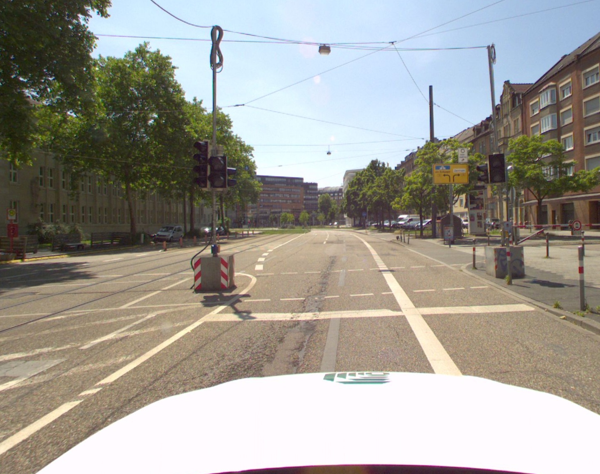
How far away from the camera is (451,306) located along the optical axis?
271 inches

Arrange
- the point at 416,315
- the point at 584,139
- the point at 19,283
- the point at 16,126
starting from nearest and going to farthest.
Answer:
the point at 416,315, the point at 19,283, the point at 16,126, the point at 584,139

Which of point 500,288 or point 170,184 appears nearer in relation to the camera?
point 500,288

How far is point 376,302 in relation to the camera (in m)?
7.63

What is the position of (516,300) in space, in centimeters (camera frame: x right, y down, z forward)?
(409, 118, 721)

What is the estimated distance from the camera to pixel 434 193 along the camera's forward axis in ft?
89.7

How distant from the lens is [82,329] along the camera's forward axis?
21.6 feet

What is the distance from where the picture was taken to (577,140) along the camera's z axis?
3598 cm

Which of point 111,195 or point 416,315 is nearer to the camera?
point 416,315

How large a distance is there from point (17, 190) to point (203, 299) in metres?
37.3

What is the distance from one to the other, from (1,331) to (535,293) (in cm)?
925

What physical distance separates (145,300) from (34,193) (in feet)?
124

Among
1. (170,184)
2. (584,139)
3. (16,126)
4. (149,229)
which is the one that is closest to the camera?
(16,126)

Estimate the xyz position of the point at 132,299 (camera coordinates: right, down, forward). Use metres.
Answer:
(-3.41, 1.28, 9.10)

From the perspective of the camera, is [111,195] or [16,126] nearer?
[16,126]

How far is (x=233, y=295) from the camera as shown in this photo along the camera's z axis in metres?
9.08

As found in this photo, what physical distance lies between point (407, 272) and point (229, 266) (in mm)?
5185

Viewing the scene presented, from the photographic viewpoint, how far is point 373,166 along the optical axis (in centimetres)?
6434

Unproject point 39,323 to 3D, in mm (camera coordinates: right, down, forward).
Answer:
(-4111, 1355, 7230)

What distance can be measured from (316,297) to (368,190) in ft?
164

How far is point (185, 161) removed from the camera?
43.6 m

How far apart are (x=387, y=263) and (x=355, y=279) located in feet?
11.8

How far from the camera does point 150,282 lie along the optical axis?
11.9m
